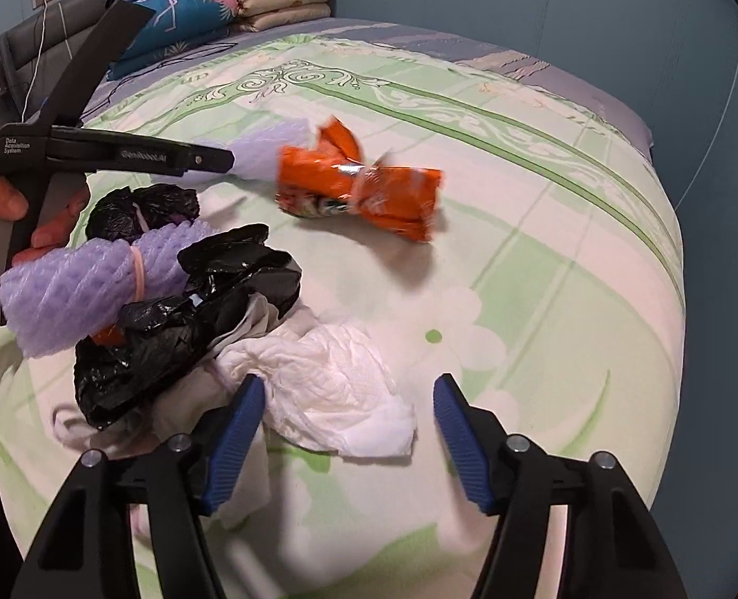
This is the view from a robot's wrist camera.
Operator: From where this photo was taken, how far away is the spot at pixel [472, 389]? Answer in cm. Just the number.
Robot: 13.7
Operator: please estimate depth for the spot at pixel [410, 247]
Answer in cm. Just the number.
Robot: 19.9
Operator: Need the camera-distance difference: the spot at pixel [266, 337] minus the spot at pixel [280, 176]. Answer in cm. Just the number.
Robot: -7.1
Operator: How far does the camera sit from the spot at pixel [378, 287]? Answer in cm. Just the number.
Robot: 17.8
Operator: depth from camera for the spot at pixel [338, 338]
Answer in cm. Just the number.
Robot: 13.5
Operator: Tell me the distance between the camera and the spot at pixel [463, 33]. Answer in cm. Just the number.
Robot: 109.2
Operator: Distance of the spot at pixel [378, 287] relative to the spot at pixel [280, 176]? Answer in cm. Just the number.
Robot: 9.9
